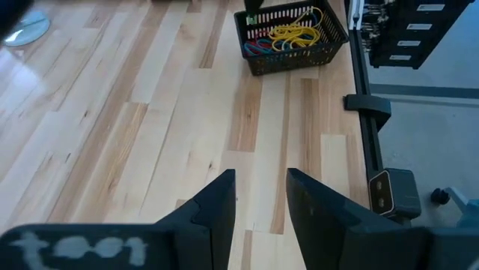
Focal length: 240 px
Please report the left/right offset of the bin at (292, 52) from the gripper. [centimetres]

right by 6.5

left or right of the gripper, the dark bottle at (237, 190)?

not in view

